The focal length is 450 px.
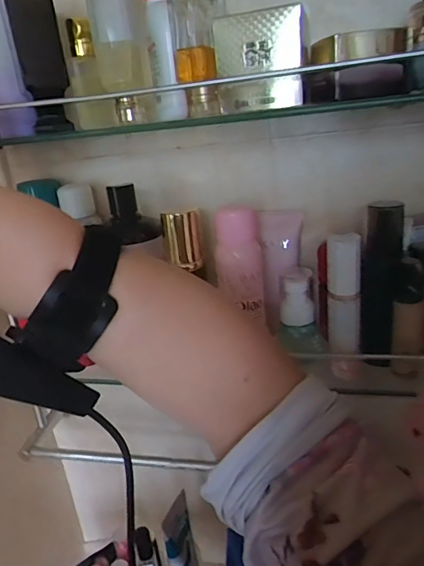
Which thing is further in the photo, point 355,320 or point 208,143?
point 208,143

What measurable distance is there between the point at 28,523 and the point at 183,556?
0.211 m

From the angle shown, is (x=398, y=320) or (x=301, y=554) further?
(x=398, y=320)

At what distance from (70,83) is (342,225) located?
284mm

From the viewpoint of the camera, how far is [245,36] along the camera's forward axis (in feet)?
1.174

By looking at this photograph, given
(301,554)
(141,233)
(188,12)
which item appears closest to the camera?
(301,554)

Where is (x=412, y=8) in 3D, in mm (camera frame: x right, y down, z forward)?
(156, -212, 353)

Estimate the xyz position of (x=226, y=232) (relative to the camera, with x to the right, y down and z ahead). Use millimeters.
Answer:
(13, -45, 406)

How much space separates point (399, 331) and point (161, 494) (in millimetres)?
434

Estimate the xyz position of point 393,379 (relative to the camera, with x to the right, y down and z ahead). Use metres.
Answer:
(0.165, 0.087, 0.412)

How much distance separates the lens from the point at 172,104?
40.9 cm

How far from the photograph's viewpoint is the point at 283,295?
43.5cm

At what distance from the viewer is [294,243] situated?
46.3 cm

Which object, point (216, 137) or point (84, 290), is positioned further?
point (216, 137)

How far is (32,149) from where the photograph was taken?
504 mm

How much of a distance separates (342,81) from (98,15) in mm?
200

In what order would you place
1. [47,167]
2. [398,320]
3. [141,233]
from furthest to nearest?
[47,167]
[141,233]
[398,320]

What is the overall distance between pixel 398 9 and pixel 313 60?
0.242ft

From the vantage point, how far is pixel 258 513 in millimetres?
235

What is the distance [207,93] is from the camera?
393mm

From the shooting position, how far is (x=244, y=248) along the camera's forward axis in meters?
0.411

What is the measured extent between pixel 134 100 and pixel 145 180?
0.113m

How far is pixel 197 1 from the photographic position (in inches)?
14.30
